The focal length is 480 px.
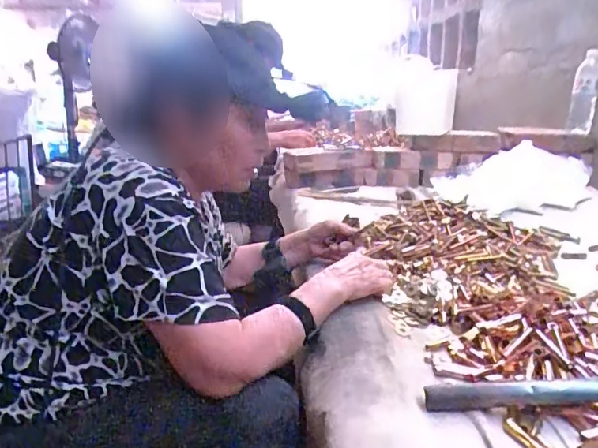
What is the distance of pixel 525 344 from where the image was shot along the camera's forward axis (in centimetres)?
56.1

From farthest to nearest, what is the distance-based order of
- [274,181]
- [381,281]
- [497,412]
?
[274,181] → [381,281] → [497,412]

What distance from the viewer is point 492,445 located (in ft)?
1.485

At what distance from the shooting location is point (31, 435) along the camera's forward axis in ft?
2.051

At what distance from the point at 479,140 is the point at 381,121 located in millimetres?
1453

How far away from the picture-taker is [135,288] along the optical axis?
1.917ft

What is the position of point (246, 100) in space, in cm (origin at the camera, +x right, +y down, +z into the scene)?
(-9.7, -22.6, 87.1)

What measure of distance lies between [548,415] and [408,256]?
0.403m

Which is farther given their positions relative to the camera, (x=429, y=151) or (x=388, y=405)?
(x=429, y=151)

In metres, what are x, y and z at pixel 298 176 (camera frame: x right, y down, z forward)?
(-0.003, -0.148, 1.477)

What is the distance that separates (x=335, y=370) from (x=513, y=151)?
3.040 feet

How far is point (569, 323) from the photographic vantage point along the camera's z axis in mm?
592

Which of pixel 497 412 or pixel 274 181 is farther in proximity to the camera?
pixel 274 181

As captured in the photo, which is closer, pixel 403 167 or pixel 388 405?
pixel 388 405

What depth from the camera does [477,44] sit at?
2505mm

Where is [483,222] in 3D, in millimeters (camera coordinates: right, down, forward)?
(376, -4, 996)

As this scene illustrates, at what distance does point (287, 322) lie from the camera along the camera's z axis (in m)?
0.629

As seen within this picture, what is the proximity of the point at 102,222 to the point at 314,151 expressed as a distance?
3.032 ft

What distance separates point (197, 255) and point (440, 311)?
1.154ft

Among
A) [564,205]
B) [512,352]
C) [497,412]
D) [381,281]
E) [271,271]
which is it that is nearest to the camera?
[497,412]

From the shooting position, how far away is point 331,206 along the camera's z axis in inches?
50.49

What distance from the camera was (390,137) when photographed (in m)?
1.886

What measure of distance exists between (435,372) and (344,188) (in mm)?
888
